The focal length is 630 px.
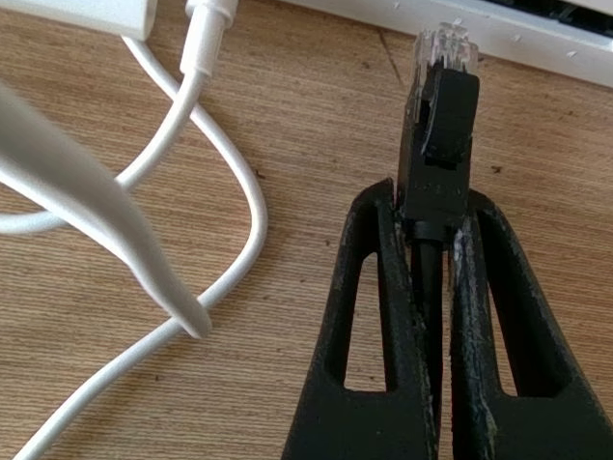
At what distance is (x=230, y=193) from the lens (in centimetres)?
12.9

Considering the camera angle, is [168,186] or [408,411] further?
[168,186]

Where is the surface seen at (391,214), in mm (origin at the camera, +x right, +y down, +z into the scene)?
(15, -3, 111)

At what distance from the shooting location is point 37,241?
12.1 cm

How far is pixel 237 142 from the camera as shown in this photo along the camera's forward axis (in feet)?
0.431

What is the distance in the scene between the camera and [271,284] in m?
0.127

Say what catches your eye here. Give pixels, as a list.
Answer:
- ethernet cable (440, 116)

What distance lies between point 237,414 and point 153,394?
0.053 ft

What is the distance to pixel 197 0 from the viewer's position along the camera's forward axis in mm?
108

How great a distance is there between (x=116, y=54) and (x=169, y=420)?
7.3 cm

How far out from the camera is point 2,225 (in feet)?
0.347

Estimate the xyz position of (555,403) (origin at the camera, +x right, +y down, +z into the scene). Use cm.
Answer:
(3.2, 2.3, 7.8)

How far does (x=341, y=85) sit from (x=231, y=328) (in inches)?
2.26

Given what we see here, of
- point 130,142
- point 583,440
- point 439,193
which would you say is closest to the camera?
point 583,440

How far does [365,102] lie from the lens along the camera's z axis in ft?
0.454

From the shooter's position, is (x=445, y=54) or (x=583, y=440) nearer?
(x=583, y=440)

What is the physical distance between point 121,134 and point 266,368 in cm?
5.4

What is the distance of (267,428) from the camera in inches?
4.81
